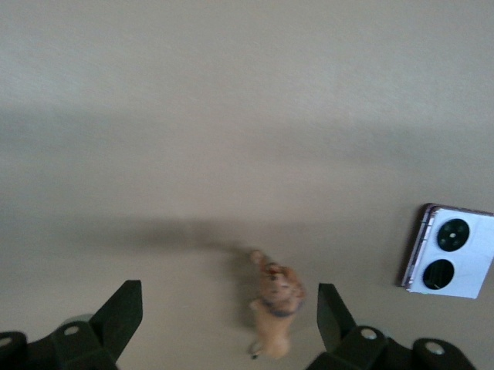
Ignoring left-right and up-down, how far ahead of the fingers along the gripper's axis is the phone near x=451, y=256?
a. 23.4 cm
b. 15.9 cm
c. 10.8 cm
c
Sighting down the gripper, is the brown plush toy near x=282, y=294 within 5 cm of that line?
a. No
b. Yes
b
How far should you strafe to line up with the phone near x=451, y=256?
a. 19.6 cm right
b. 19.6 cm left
a
